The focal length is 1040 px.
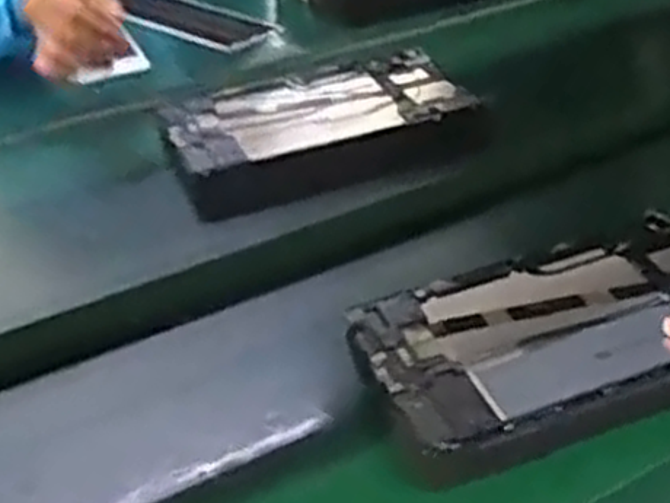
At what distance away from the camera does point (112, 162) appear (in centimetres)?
101.8

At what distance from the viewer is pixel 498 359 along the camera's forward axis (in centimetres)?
59.1

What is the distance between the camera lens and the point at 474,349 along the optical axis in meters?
0.60

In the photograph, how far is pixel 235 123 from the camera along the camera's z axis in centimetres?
92.6

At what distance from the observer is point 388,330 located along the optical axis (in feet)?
2.08

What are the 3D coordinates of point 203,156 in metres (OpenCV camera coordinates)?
(-0.095, -0.072, 0.869)

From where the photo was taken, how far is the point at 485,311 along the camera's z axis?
25.13 inches

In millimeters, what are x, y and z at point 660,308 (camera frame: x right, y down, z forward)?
(195, 33, 601)

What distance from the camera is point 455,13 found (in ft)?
3.63

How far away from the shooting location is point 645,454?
0.51 m

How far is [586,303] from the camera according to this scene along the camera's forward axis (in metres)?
0.62
